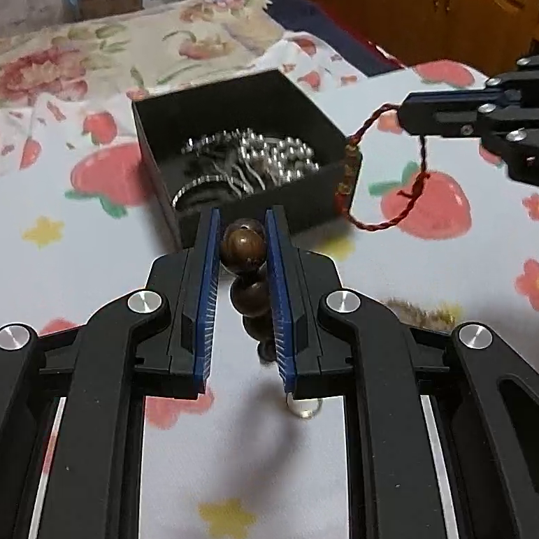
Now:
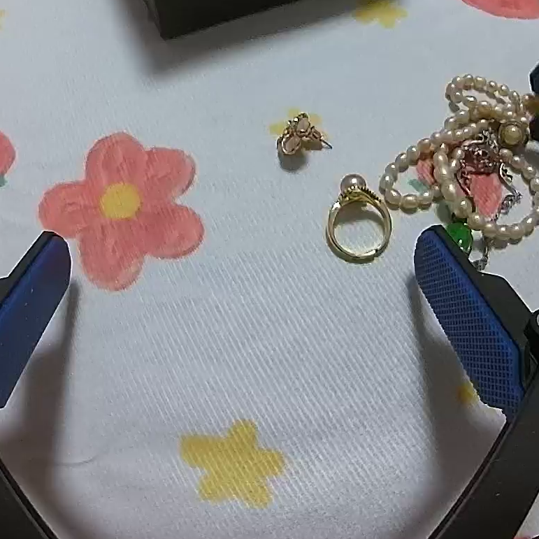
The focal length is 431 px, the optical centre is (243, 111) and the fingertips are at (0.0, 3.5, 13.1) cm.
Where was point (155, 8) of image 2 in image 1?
[182, 249]
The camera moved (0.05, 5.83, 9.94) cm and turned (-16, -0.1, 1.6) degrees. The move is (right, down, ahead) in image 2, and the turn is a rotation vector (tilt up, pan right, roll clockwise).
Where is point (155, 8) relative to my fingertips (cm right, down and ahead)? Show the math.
In image 1: (182, 249)
Lens distortion: too large to triangulate
Estimated depth ~ 17.2 cm
Right of the camera ~ -3.6 cm
Down from the camera ~ -4.3 cm
From the fingertips = (right, down, depth) - fingertips = (-3.6, -4.3, 17.2) - (0.0, 3.5, 13.1) = (-3.6, -7.8, 4.1) cm
Between the fingers? no
